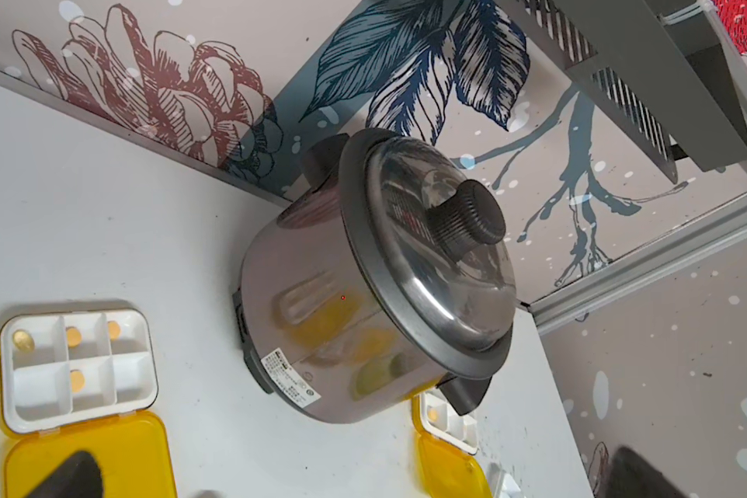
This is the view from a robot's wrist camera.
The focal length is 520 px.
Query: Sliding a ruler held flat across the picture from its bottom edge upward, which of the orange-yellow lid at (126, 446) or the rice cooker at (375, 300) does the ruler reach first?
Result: the orange-yellow lid
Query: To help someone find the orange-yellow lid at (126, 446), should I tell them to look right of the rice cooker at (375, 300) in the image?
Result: no
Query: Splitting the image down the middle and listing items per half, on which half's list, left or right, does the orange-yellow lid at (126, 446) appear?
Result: left
